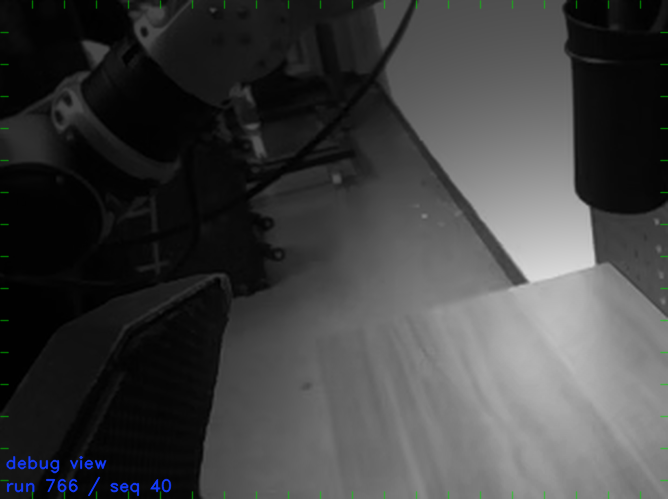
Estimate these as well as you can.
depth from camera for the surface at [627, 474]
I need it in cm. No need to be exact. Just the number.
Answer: 52
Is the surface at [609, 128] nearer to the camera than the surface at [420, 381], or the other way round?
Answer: surface at [609, 128]
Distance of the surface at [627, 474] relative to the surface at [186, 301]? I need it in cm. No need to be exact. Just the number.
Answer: 50
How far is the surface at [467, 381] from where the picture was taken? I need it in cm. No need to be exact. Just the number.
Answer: 68
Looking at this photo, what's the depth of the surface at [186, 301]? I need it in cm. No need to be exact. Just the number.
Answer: 9
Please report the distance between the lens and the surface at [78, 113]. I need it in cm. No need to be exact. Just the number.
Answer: 42
